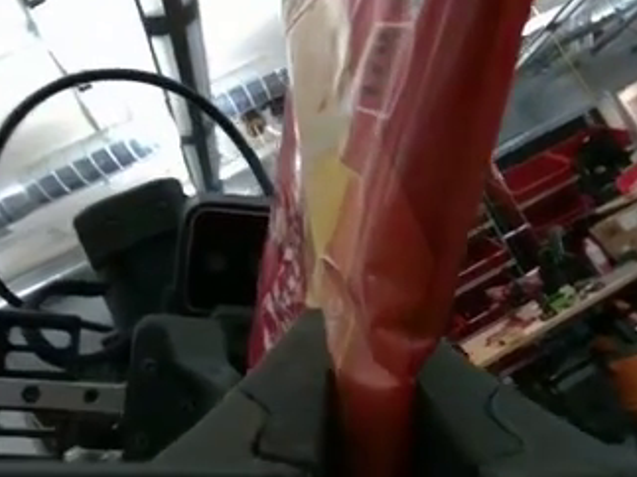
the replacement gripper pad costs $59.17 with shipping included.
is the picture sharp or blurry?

it's pretty blurry and low-res, with bright light coming from the upper left.

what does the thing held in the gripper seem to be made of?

shiny plastic film

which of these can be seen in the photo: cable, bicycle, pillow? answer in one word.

cable

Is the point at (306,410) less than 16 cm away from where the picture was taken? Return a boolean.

true

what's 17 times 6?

102

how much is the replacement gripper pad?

$59.17

